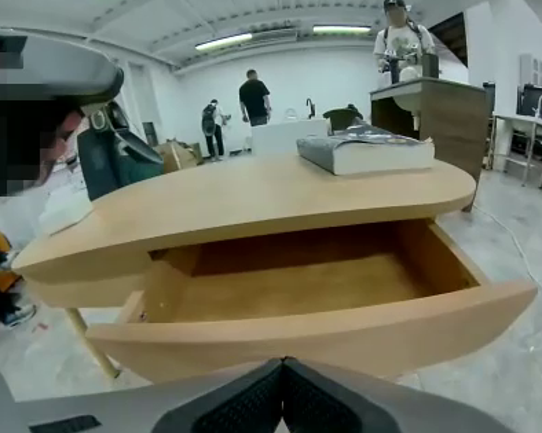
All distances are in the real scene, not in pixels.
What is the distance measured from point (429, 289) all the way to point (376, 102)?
1.722m

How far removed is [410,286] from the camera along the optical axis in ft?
0.674

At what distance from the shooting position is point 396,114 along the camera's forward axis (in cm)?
146.1

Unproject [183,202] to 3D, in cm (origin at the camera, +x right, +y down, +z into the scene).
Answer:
(-12.7, -2.2, 29.2)

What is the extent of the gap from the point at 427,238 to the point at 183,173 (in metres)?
0.594

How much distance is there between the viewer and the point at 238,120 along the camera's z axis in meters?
4.981

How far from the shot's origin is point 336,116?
2.358 metres

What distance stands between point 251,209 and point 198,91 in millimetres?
5792

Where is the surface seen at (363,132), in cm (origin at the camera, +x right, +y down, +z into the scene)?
(20.1, -19.1, 42.5)

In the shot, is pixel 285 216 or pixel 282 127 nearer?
pixel 285 216

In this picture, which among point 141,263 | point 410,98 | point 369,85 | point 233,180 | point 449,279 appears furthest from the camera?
point 369,85

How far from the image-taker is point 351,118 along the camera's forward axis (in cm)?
234.2

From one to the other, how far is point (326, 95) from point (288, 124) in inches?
138.67

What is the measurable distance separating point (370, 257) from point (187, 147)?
454.5 cm

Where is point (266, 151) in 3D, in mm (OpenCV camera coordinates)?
(-52, -657, 2089)

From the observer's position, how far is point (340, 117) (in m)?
2.362

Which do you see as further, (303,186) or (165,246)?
(303,186)

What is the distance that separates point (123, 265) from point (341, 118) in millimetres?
2685

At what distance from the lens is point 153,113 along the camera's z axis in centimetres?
384.5

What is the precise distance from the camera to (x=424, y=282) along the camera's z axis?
0.671 ft

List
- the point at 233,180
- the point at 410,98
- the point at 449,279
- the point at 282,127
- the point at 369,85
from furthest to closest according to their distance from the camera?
the point at 369,85 > the point at 282,127 > the point at 410,98 > the point at 233,180 > the point at 449,279

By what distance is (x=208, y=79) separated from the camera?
4.601m

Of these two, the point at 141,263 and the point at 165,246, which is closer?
the point at 165,246
